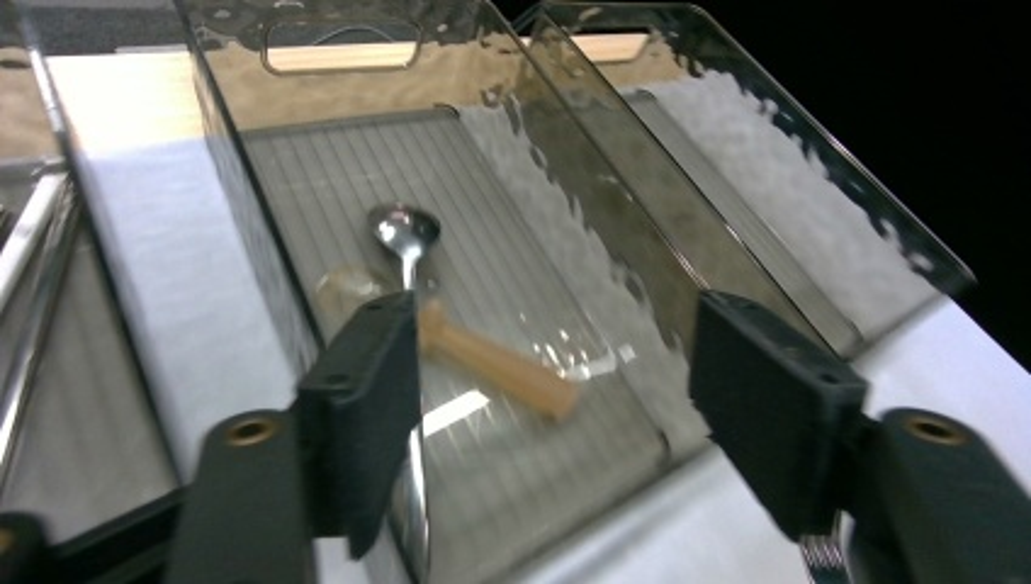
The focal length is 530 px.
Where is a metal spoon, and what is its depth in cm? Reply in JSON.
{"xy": [407, 227], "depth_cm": 26.9}
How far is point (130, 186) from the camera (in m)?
0.245
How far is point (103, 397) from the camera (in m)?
0.192
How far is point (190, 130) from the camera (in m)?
0.275
